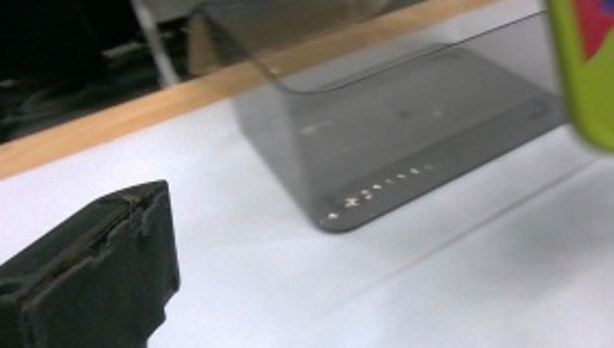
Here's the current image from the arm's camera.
Let me know the depth of the spot at pixel (7, 243). I need it in meters.
Answer:
Approximately 0.328 m.
Depth reading at the spot at pixel (318, 206) in meters?
Answer:
Approximately 0.271 m.
The spot at pixel (228, 48) or the spot at pixel (381, 37): which one is farther away from the camera?
Answer:
The spot at pixel (381, 37).
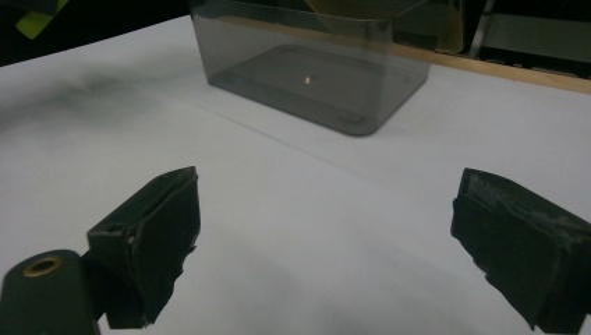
Let me know the depth of the spot at pixel (367, 137). I need it in meters.
Answer:
Approximately 0.270 m.
Depth reading at the spot at pixel (248, 200) in meters?
Answer:
Approximately 0.219 m.
The spot at pixel (147, 60) or the spot at pixel (232, 300): which one is farther away from the camera?
Answer:
The spot at pixel (147, 60).
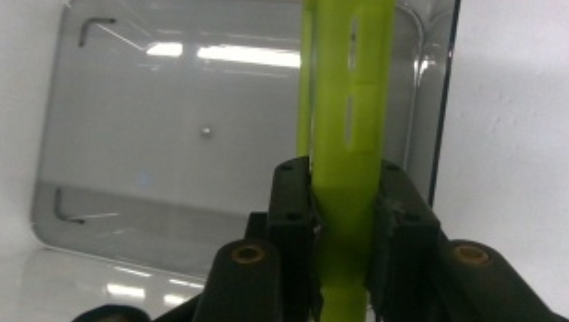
Let me know the depth of the spot at pixel (81, 37). I need it in meters.
Answer:
Approximately 0.257 m.
Depth reading at the spot at pixel (161, 23) in meters?
Answer:
Approximately 0.245 m.
The spot at pixel (428, 269) or the spot at pixel (162, 161): which one is farther away from the camera?
Answer:
The spot at pixel (162, 161).
